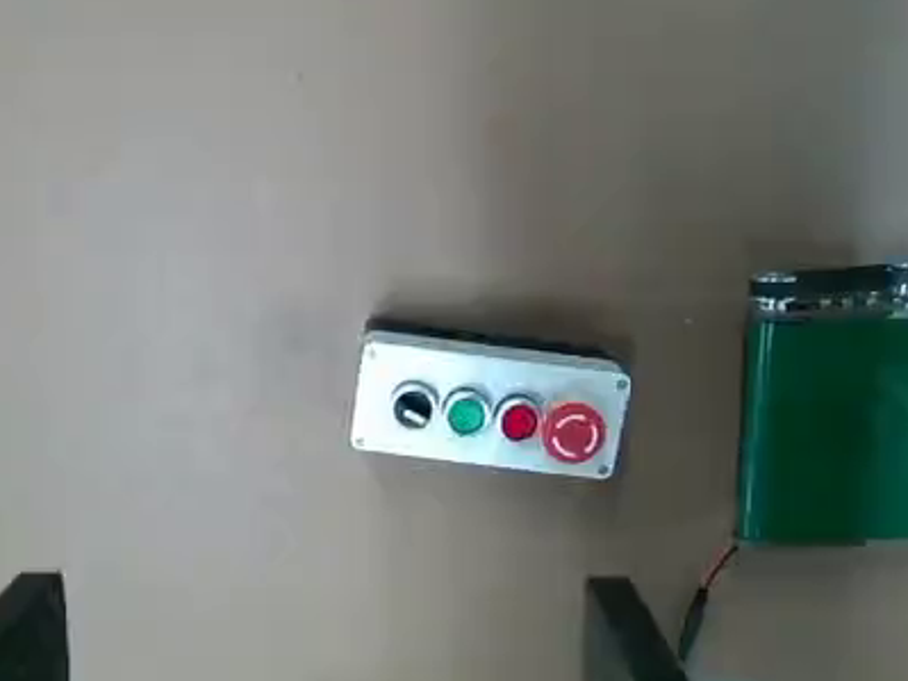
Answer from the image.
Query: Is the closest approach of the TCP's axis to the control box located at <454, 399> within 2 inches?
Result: No.
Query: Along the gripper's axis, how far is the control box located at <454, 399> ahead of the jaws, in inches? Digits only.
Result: 15.4
